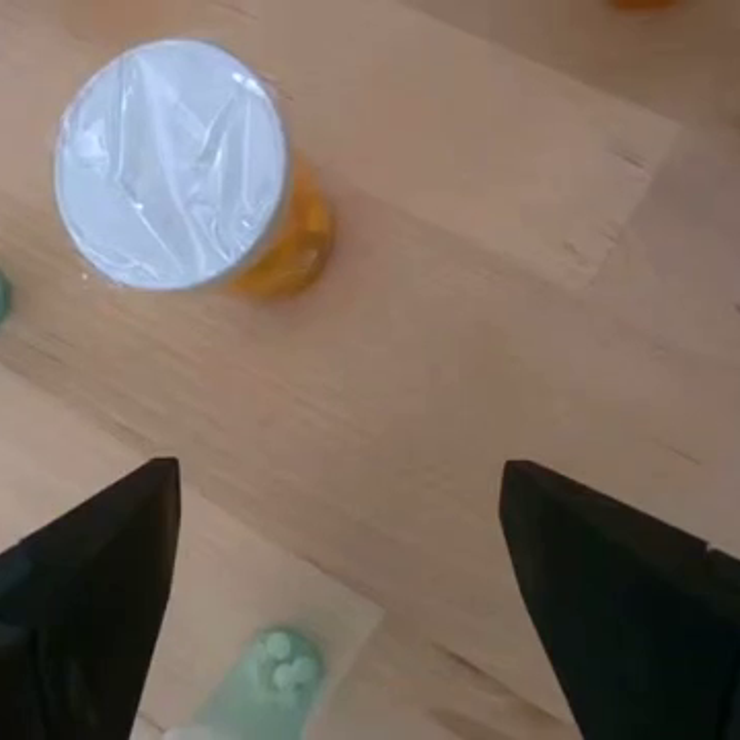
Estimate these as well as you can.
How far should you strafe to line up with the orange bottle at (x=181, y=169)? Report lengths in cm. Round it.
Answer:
Left by 3 cm.
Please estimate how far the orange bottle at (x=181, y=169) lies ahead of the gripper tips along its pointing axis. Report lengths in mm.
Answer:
26 mm.
